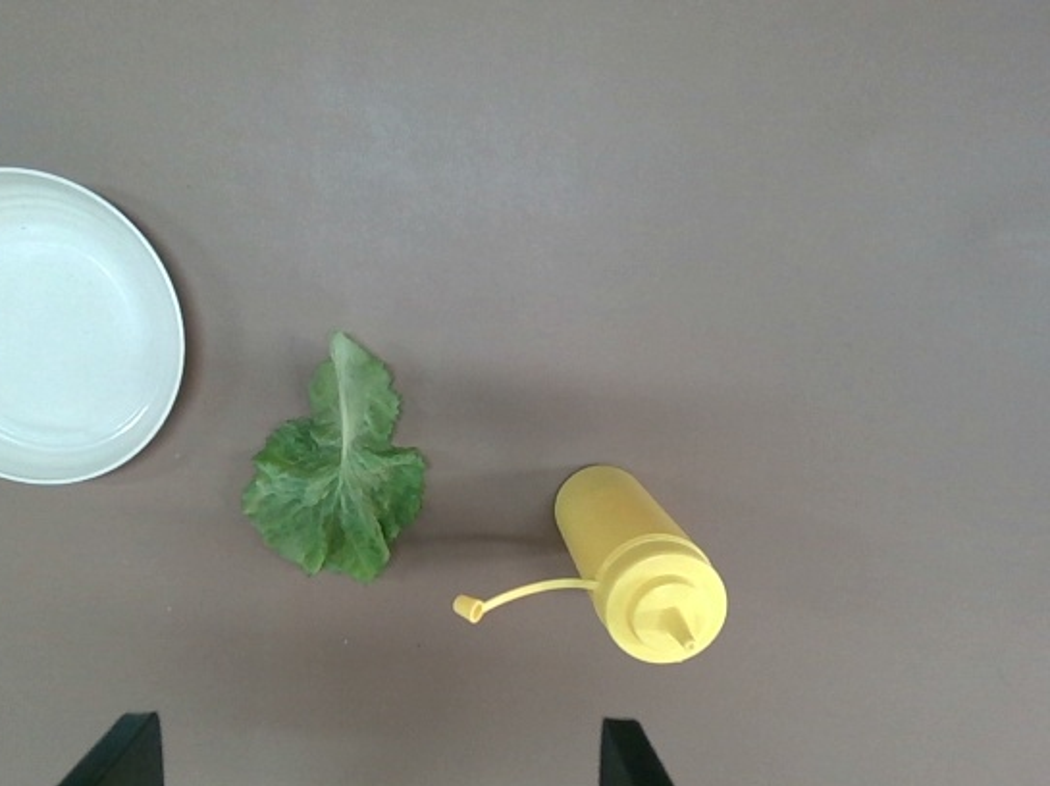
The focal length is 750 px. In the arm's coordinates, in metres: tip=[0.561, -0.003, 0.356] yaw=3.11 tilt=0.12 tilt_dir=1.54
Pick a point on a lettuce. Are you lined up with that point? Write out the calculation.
Lettuce: pixel (332, 492)
Going straight down, the gripper lands at: (416, 430)
Offset right in the picture ≈ -0.057 m
Offset up in the picture ≈ -0.039 m
Picture right, in the arm's axes = (cos(yaw), sin(yaw)) = (cos(3.11), sin(3.11)) = (-1.000, 0.032)
Picture up, in the arm's axes = (-sin(yaw), cos(yaw)) = (-0.032, -1.000)
Move = offset right * picture right + offset up * picture up = -0.057 * (-1.000, 0.032) + (-0.039) * (-0.032, -1.000) = (0.058, 0.037) m
Target = tip + move = (0.561, -0.003) + (0.058, 0.037) = (0.619, 0.034) m
Length of the move = sqrt(0.058^2 + 0.037^2) = 0.069 m
Lined up (within 0.02 m)? 0.069 >= 0.02, so no
